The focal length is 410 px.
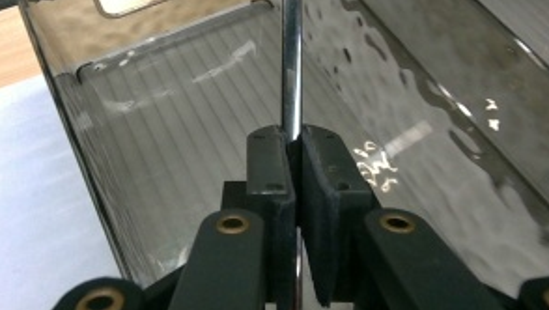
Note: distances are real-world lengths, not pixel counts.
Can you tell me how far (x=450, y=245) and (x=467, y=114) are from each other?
8.6cm

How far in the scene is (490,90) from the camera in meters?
0.23

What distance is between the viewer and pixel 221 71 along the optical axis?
26.9cm

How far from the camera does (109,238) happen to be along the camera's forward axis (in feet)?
0.44

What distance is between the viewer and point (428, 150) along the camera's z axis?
0.693 feet

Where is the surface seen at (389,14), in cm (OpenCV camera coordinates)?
(7.7, -9.5, 26.9)

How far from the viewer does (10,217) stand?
0.22m

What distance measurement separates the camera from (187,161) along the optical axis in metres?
0.24

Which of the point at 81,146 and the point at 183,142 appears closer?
the point at 81,146

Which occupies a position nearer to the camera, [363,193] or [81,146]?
[363,193]

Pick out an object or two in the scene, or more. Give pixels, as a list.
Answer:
- thin shiny metal chopstick (290, 19)

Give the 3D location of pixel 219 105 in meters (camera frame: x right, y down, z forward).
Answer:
(-0.035, -0.032, 0.258)

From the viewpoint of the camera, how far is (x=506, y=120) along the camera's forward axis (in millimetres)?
224

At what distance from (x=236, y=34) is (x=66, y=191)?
0.498ft

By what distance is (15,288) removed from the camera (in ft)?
0.68

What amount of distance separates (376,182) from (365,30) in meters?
0.09

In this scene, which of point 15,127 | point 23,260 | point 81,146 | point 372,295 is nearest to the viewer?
point 372,295

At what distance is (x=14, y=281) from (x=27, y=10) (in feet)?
0.46
